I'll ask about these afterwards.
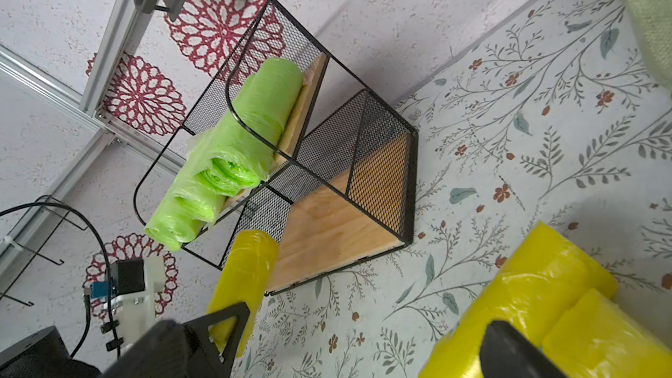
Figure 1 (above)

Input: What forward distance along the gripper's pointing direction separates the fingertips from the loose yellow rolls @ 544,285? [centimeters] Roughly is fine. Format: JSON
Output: {"value_cm": 9}
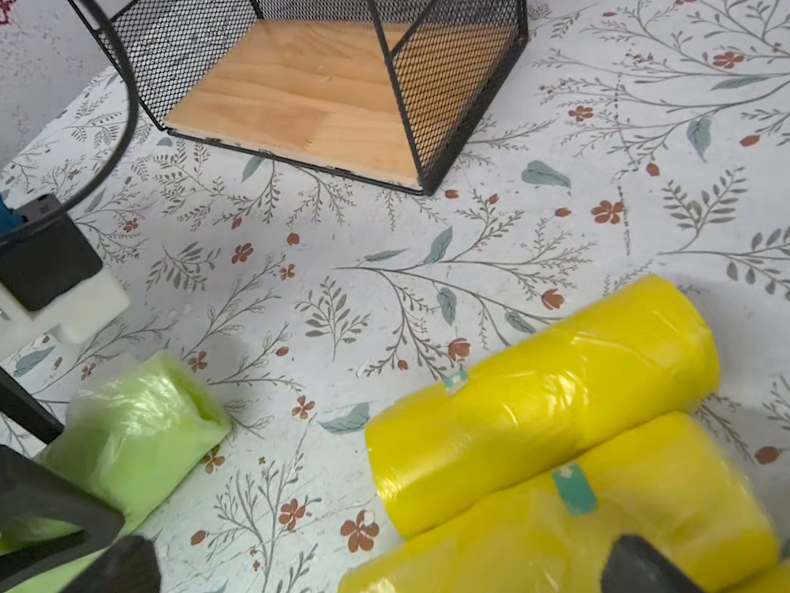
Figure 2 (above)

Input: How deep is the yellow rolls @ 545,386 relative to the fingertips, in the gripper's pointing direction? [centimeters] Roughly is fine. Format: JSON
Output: {"value_cm": 9}
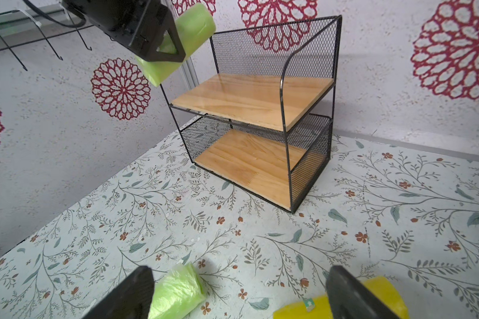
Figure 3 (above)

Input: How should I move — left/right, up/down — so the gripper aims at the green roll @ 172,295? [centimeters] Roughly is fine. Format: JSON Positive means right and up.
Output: {"right_cm": -9, "up_cm": -18}
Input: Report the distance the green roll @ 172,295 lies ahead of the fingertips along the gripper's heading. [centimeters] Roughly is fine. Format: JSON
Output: {"value_cm": 10}
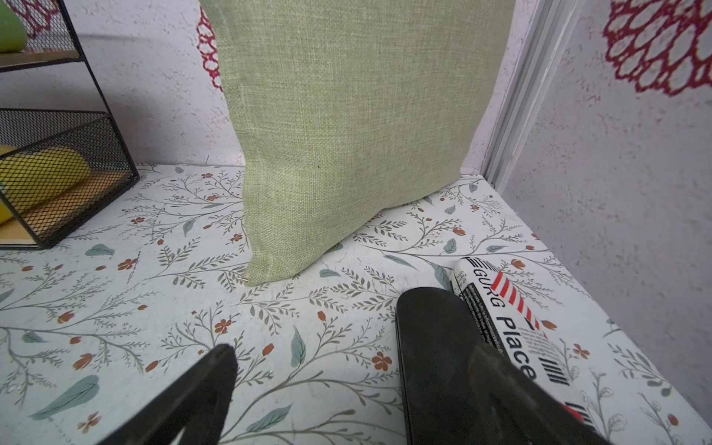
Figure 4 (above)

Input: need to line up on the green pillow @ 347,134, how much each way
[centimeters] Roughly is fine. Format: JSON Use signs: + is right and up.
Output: {"right_cm": -1, "up_cm": 5}
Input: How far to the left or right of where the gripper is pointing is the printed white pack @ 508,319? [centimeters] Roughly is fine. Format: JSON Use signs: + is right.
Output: {"right_cm": 12}
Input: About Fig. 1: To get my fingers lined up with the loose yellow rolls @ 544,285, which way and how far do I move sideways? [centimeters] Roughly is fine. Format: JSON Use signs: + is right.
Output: {"right_cm": 13}
